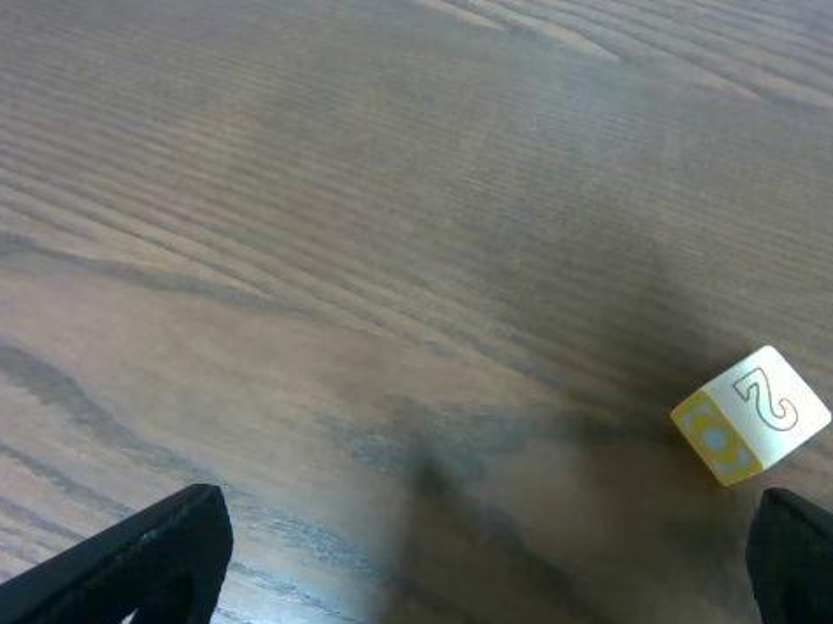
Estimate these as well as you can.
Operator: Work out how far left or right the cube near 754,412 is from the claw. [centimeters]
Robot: 8.2 centimeters to the right, approximately.
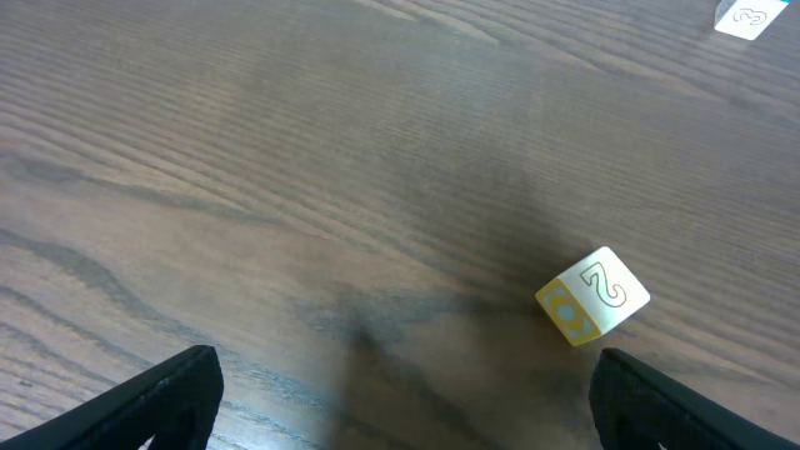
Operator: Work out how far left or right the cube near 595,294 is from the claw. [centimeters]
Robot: 8.2 centimeters to the right, approximately.
